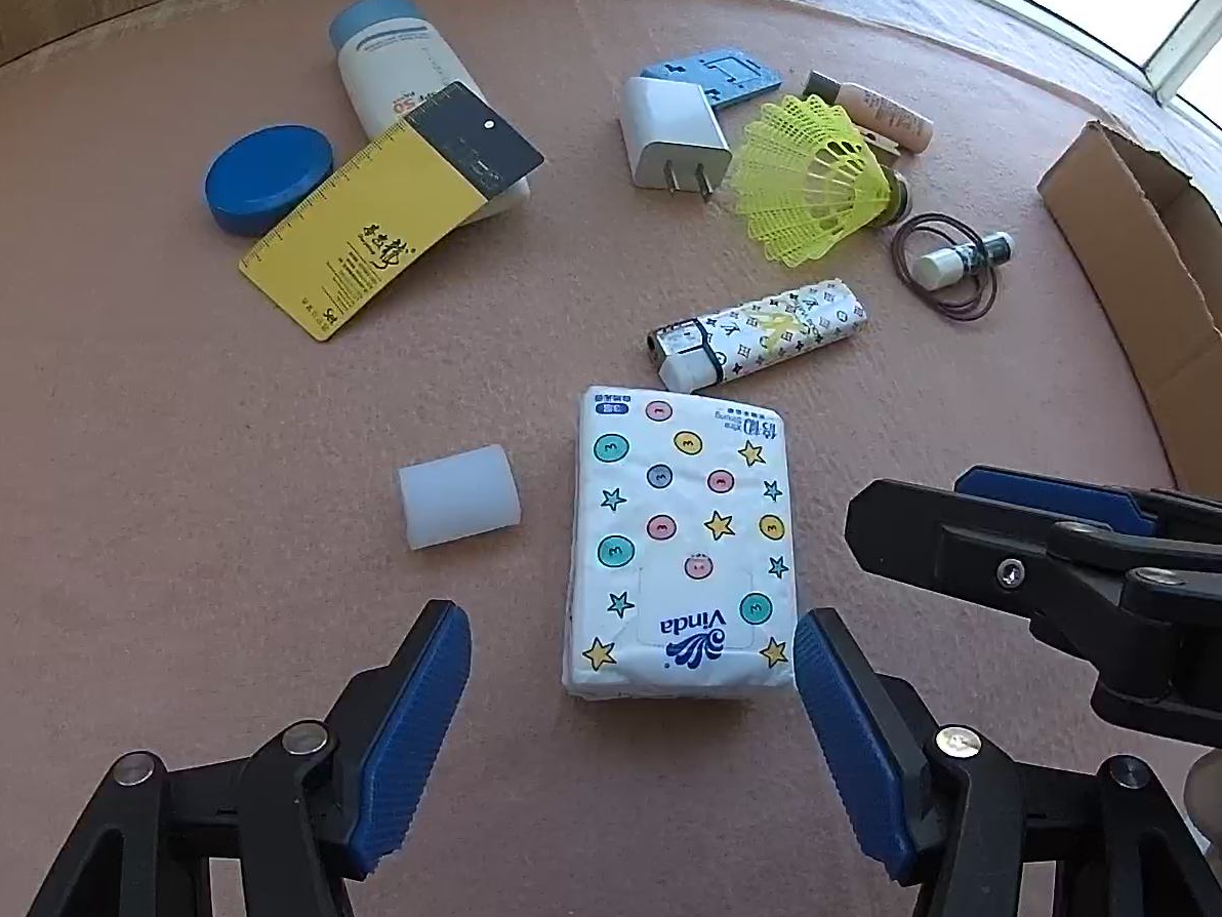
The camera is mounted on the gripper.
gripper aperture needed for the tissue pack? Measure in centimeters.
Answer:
about 5.3cm
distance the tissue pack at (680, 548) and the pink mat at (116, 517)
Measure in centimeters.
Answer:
about 16.1cm
